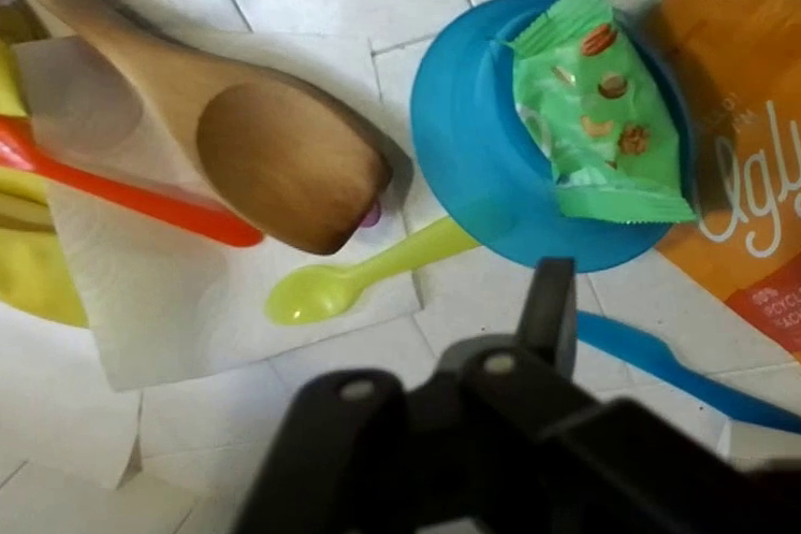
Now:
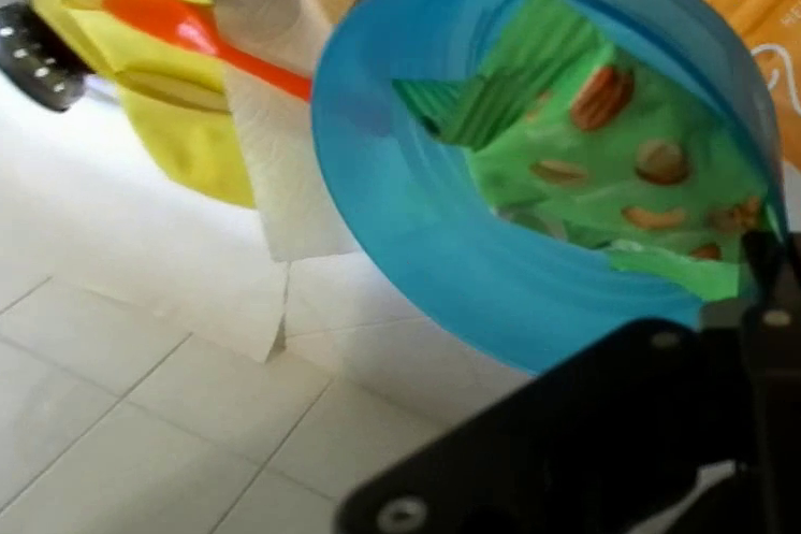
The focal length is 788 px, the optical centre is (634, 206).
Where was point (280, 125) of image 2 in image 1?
[119, 243]
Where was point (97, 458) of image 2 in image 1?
out of view
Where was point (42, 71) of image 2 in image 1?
out of view
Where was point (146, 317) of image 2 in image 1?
out of view
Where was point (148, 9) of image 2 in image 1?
out of view
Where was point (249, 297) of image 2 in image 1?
[96, 416]
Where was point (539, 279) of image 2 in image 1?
hidden
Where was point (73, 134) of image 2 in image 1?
out of view
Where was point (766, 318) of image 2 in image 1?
on the gripper
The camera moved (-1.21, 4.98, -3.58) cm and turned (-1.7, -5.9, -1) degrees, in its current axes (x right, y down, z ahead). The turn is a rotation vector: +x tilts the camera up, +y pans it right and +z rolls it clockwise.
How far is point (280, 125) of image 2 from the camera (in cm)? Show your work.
Same point in image 1: (119, 243)
Lens distortion: small
Corrected for the turn = (119, 243) rotated by (1.7, 5.9, 1) degrees = (228, 210)
Shift in y = 210 - 125 = 85 px
Pixels from centre = 210 - 206 = 4 px
Depth = (focal length * move down - pixels from centre * move ahead) / shift = (788 * 4.98 - 4 * (-3.58)) / 85 = (3924.24 - (-14.32)) / 85 = 3938.56 / 85 = 46.3 cm
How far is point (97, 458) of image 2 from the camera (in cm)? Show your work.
Same point in image 1: out of view, so can't triangulate
Depth: about 51.7 cm
